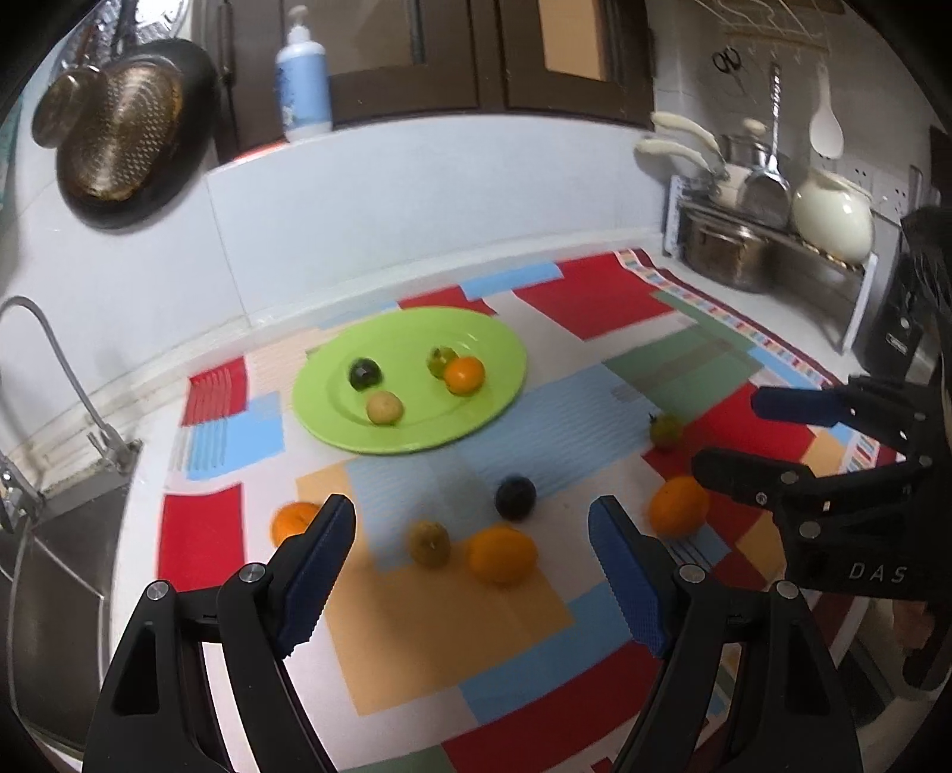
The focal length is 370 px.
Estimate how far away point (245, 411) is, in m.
0.324
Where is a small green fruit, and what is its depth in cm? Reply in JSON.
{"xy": [439, 358], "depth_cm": 31.4}
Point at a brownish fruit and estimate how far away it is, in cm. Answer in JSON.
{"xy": [429, 543], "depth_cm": 18.8}
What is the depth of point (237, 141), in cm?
29.0
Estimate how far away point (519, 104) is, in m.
0.410
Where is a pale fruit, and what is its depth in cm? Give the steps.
Position in the image: (384, 408)
Endpoints: (365, 406), (404, 408)
Size in the image = √((404 - 365)² + (408 - 406)²) = 39 px
Real size ≈ 3.1 cm
Distance = focal length × real size / size in the image = 370 × 3.1 / 39 = 29.4 cm
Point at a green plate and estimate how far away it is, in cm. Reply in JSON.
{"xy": [476, 333], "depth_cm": 36.9}
